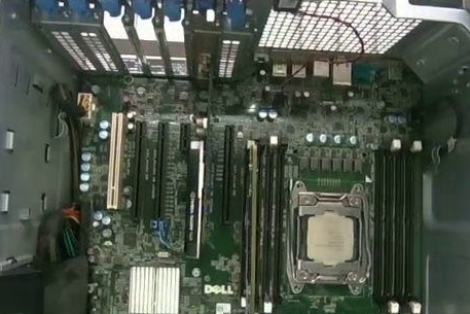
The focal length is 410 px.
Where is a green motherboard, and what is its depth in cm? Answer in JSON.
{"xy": [195, 172], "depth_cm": 30.7}
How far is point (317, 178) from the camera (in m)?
0.383
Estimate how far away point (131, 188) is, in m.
0.372
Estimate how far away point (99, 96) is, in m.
0.379
